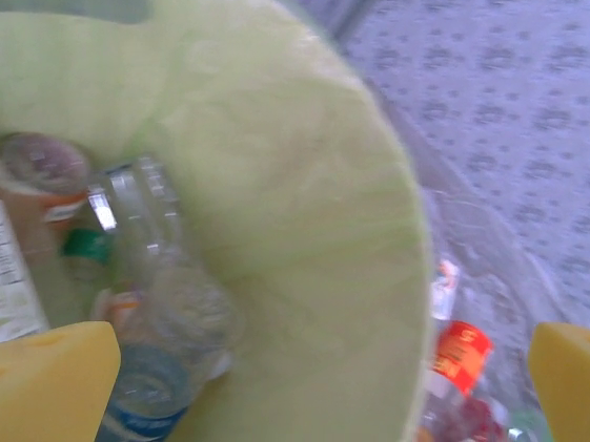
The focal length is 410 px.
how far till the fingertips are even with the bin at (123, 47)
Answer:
about 16.7 centimetres
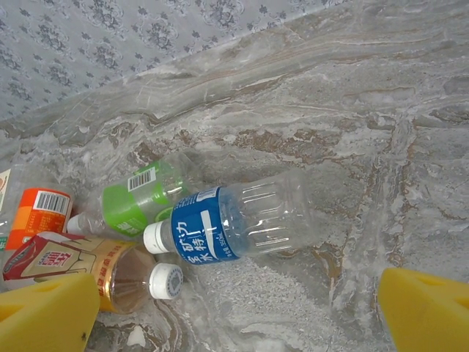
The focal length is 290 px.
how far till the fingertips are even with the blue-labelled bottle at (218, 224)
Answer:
about 12.3 centimetres
